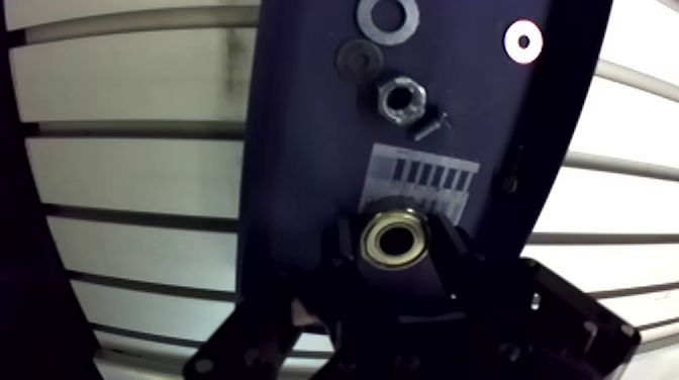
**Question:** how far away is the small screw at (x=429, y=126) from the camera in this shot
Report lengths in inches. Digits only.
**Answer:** 5.9

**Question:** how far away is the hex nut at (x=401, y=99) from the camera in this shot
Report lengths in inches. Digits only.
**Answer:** 5.7

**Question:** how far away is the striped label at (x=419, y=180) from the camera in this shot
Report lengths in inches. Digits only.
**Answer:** 6.6

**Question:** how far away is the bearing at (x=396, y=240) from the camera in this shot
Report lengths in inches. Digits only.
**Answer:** 7.0

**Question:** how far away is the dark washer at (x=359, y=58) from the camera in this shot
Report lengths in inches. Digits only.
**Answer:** 5.6

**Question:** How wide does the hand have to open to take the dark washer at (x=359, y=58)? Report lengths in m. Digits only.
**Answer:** 0.018

